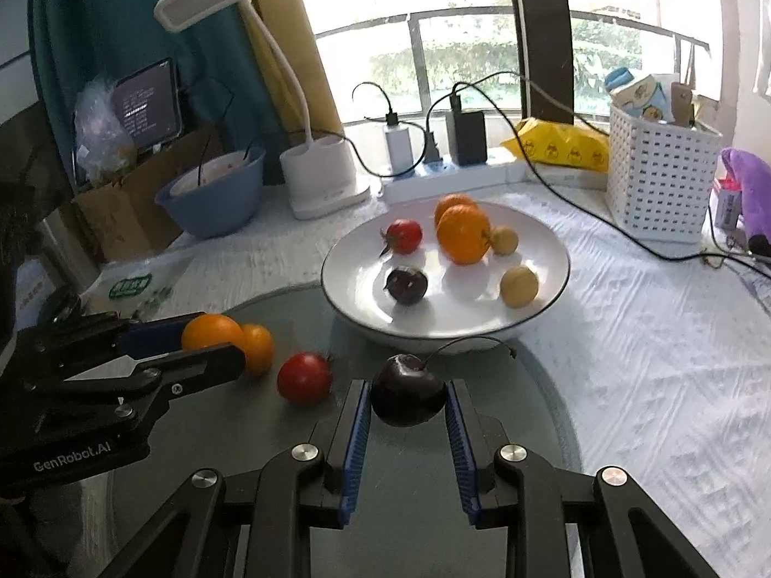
Would it be correct to say the dark cherry at <408, 397> sits farther from the lens than the small red tomato at <404, 235>?
no
To set a sponge in the same half of the image as the part of the white plate at <548, 281>, should the robot put it in the right or left half?
right
